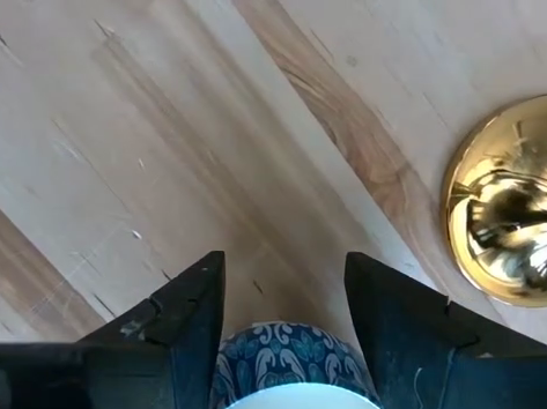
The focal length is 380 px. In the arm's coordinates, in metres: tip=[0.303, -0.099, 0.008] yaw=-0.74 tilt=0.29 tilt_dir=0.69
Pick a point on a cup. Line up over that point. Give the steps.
Cup: pixel (287, 370)
Going straight down, the gripper lands at: (286, 272)
Offset right in the picture ≈ -0.004 m
Offset up in the picture ≈ -0.015 m
Picture right, in the arm's axes = (cos(yaw), sin(yaw)) = (cos(-0.74), sin(-0.74)) = (0.738, -0.674)
Picture up, in the arm's axes = (-sin(yaw), cos(yaw)) = (0.674, 0.738)
Move = offset right × picture right + offset up × picture up = -0.004 × (0.738, -0.674) + (-0.015) × (0.674, 0.738) = (-0.013, -0.008) m
New position = tip + move = (0.303, -0.099) + (-0.013, -0.008) = (0.290, -0.107) m
Length of the move = √((-0.013)² + (-0.008)²) = 0.015 m
Lined up to begin with (within 0.02 m)? 0.015 < 0.02, so yes
